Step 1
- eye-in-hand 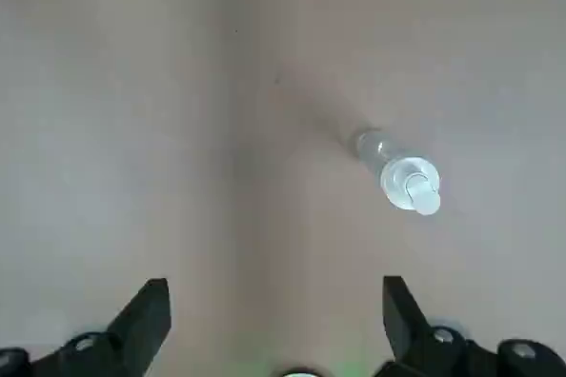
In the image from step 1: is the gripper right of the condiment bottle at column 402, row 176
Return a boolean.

False

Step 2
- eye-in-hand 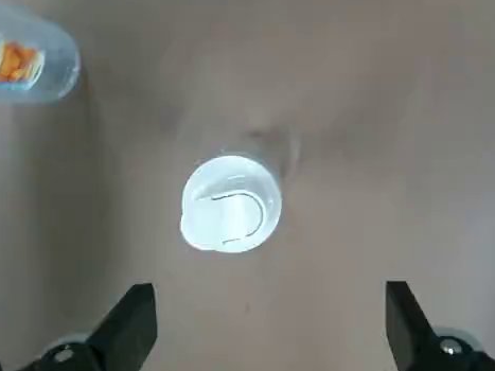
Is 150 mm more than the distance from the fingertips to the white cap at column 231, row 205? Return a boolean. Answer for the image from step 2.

True

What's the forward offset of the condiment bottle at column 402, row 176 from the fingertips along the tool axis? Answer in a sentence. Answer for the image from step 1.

Projected onto the approach axis, the distance from the fingertips to the condiment bottle at column 402, row 176 comes to 239 mm.

